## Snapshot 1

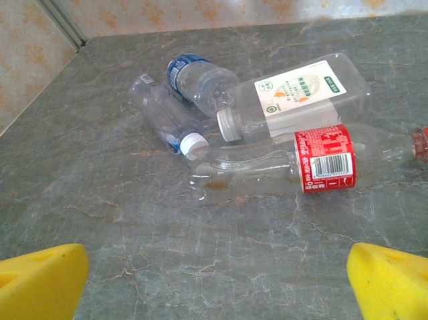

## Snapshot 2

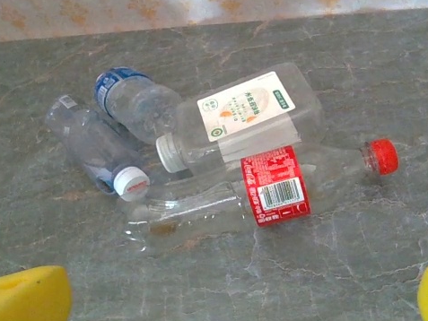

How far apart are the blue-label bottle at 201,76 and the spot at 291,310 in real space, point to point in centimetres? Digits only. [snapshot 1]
26.6
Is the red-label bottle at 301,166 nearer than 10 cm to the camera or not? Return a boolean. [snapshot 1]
False
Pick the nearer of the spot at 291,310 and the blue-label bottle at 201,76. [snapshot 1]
spot at 291,310
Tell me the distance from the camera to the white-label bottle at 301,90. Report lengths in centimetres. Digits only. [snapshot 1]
29.0
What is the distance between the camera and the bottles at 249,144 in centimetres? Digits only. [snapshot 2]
32.3
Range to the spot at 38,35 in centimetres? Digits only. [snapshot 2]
67.8
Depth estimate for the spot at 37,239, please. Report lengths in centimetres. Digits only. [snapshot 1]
34.9
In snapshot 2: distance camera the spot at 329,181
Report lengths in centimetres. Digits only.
28.6
